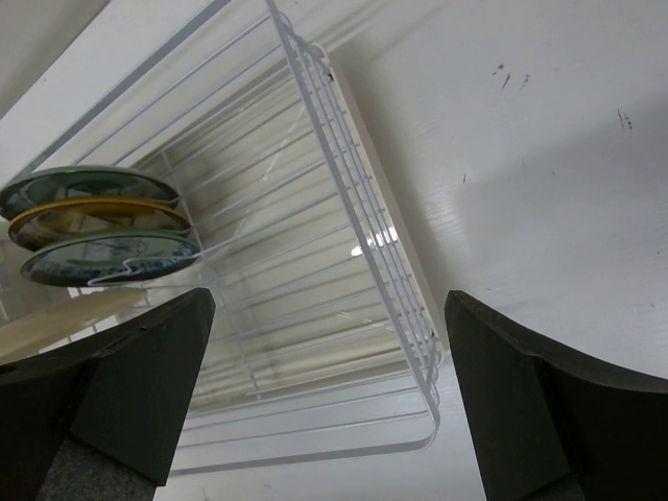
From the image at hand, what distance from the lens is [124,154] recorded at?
486 mm

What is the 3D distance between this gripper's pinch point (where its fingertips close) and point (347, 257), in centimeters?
23.3

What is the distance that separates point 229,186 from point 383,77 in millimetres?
189

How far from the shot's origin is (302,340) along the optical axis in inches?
16.51

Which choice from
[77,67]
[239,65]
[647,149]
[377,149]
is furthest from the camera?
[77,67]

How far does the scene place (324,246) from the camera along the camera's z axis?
39.1 centimetres

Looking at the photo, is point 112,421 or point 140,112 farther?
point 140,112

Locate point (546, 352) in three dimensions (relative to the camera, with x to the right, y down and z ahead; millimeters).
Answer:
(44, 23, 88)

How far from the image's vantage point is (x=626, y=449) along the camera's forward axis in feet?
0.184

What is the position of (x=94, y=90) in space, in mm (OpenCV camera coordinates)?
(-313, -198, 510)

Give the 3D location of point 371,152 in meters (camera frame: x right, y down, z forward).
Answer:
(0.024, -0.080, 0.345)

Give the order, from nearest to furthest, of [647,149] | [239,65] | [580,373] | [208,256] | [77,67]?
1. [580,373]
2. [647,149]
3. [239,65]
4. [208,256]
5. [77,67]

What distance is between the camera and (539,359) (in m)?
0.083

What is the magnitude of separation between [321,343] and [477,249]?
17.5cm

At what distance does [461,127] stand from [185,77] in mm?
299

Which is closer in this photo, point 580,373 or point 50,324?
point 580,373

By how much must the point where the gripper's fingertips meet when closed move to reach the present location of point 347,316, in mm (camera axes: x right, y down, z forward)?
(10, 47, 242)

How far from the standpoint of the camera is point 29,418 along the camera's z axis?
0.211 feet

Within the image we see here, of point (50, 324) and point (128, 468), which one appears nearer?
point (128, 468)

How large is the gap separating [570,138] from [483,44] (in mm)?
100

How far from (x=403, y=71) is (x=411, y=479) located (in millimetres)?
395

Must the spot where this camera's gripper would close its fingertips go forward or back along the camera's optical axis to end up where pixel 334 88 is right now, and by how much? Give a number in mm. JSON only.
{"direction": "forward", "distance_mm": 188}

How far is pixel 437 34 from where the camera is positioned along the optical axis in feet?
1.097

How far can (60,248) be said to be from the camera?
0.334m

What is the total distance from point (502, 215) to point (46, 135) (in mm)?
605

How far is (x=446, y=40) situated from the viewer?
0.333 m

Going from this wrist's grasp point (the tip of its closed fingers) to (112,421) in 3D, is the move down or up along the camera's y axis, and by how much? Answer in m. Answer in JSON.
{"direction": "down", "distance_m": 0.018}
